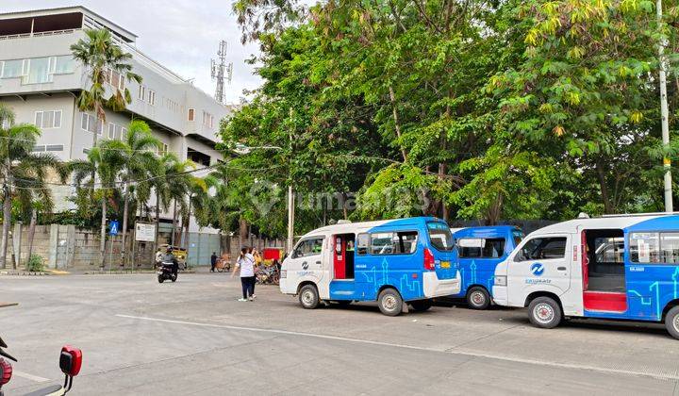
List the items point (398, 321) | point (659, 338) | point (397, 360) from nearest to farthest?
point (397, 360)
point (659, 338)
point (398, 321)

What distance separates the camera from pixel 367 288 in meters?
13.4

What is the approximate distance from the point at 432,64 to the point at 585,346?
833 cm

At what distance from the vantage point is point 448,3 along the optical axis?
53.2 ft

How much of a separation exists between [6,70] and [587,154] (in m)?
44.2

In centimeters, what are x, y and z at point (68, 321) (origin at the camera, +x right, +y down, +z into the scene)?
(-586, 266, 1145)

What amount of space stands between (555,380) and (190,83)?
53.8 meters

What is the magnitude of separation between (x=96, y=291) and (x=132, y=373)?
1334 cm

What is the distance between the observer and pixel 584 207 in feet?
61.4

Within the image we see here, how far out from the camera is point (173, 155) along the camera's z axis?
40062mm

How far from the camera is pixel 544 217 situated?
67.7ft

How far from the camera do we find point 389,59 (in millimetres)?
14664

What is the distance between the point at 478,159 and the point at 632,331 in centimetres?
565

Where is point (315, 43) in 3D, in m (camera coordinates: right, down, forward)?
(-0.91, -5.82, 20.00)

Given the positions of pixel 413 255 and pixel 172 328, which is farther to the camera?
pixel 413 255

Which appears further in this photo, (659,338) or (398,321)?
(398,321)

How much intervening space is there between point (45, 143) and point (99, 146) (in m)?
10.0

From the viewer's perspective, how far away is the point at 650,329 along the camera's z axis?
35.7 feet

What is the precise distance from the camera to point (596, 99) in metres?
11.3

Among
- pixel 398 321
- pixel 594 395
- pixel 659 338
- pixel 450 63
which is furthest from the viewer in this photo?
pixel 450 63

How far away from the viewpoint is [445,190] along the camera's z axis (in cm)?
1530

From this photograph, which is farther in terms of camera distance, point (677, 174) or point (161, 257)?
point (161, 257)

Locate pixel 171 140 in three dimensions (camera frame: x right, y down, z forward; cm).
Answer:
(-1736, -598, 5466)
